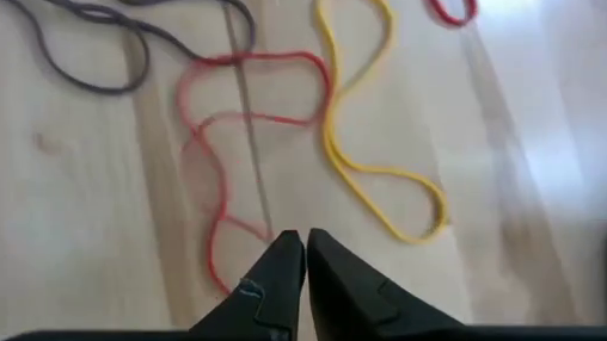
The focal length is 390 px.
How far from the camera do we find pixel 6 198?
0.130 metres

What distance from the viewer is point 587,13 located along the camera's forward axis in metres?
0.240

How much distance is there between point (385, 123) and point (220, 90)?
7.7 centimetres

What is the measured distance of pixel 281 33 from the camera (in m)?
0.176

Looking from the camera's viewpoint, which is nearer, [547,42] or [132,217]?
[132,217]

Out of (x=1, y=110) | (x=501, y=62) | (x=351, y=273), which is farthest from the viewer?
(x=501, y=62)

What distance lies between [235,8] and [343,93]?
61 mm

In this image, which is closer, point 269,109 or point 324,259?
point 324,259

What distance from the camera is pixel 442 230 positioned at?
7.27 inches

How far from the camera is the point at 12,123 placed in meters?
0.135

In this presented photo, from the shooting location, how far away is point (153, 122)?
15.1 cm

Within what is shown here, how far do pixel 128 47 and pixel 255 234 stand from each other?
0.300ft

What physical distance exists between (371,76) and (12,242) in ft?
0.532

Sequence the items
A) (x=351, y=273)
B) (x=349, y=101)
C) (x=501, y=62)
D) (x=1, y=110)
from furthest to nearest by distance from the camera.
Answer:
(x=501, y=62) > (x=349, y=101) > (x=1, y=110) > (x=351, y=273)

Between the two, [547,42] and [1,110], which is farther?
[547,42]

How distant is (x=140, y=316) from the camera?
138 millimetres

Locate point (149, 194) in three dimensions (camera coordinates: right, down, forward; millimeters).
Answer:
(-60, 9, 146)

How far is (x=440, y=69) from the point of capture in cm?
20.0

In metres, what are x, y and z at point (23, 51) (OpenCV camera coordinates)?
(-0.107, -0.045, 0.140)

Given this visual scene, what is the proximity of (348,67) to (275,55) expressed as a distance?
35mm

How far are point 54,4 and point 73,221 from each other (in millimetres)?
86

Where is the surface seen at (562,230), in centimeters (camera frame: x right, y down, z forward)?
(13.2, 3.1, 20.7)

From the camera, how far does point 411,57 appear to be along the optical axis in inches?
7.70
